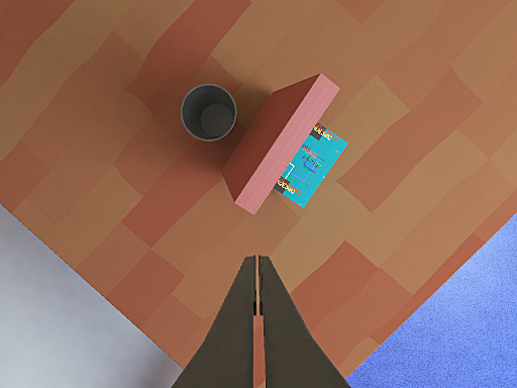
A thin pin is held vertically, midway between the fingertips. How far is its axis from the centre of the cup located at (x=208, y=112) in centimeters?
11 centimetres
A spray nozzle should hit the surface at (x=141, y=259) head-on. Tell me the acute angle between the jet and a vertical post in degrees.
0 deg
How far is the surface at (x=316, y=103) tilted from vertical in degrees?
76 deg
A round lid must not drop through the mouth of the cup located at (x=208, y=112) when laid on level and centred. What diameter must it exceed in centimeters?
6 centimetres
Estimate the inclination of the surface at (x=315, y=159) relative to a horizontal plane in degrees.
0 deg
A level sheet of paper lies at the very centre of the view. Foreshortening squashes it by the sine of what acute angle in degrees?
85 deg
